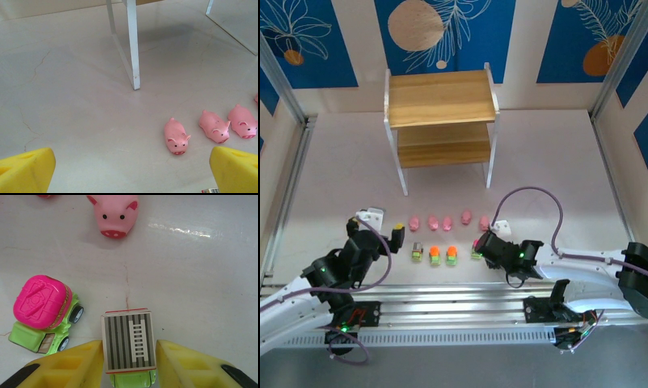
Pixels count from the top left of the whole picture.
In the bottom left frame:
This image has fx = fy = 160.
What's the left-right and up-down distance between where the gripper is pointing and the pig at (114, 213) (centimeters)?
left 1cm / up 7cm
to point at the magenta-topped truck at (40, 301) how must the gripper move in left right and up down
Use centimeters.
left 5cm / up 3cm
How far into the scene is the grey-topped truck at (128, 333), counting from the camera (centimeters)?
approximately 8cm
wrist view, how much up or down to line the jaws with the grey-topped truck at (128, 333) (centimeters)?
up 2cm
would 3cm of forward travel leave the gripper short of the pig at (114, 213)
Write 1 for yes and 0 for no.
1
